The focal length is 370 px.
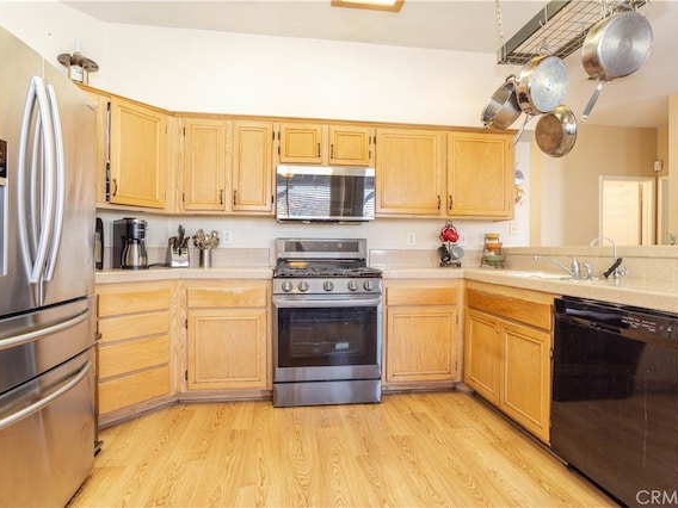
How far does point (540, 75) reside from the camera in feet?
6.67

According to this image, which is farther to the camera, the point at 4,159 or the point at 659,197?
the point at 659,197

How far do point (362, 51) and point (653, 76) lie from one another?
298cm

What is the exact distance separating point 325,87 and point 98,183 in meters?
1.89

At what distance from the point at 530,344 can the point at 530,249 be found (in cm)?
114

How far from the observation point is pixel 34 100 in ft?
4.04

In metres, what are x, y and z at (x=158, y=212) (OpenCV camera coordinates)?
(-1.34, -0.30, 2.67)

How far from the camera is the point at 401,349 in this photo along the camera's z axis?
268 cm

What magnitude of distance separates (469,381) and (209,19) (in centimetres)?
336

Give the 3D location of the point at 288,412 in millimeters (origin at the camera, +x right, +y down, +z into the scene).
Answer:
(-336, 1040, 2397)

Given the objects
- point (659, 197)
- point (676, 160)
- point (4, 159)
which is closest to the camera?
point (4, 159)

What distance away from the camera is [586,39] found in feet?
5.91

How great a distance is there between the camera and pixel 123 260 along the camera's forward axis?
8.42 feet

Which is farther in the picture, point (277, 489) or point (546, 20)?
point (546, 20)

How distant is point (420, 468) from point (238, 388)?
1.30 m

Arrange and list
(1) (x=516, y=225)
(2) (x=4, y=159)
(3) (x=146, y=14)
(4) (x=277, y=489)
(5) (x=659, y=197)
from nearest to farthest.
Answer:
1. (2) (x=4, y=159)
2. (4) (x=277, y=489)
3. (3) (x=146, y=14)
4. (1) (x=516, y=225)
5. (5) (x=659, y=197)

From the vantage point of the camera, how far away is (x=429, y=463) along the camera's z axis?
183 centimetres

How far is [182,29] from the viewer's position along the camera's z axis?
2.92 meters

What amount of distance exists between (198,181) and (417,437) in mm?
2273

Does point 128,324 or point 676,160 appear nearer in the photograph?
point 128,324

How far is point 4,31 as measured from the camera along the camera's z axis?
1.14 metres

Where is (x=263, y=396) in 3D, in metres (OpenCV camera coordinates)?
(-0.54, 1.01, 2.57)

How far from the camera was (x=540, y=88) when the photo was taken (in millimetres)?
2041
